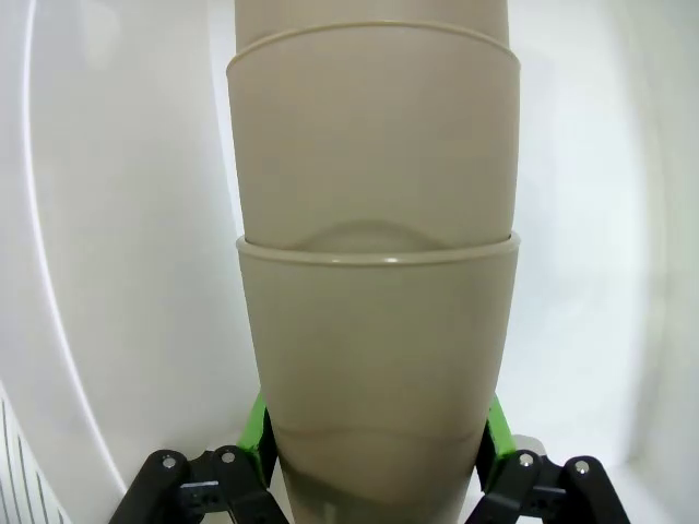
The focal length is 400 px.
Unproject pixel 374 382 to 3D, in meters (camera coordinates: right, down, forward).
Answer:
(0.006, 0.024, 0.085)

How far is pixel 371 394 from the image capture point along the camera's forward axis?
0.09m

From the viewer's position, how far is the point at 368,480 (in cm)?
9.5

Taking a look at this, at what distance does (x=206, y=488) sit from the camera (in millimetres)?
90

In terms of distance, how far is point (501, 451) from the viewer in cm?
10.1

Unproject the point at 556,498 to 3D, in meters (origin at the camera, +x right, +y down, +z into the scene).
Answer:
(0.057, 0.061, 0.084)

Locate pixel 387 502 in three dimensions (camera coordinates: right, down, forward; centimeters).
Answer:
(1.1, 6.5, 9.9)

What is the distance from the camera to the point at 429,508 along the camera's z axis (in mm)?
104

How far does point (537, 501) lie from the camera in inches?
3.41

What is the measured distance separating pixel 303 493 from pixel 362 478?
0.091ft

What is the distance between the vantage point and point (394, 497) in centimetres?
9.8

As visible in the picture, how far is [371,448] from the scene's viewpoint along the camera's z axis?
0.300 feet

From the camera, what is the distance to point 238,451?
0.333 feet
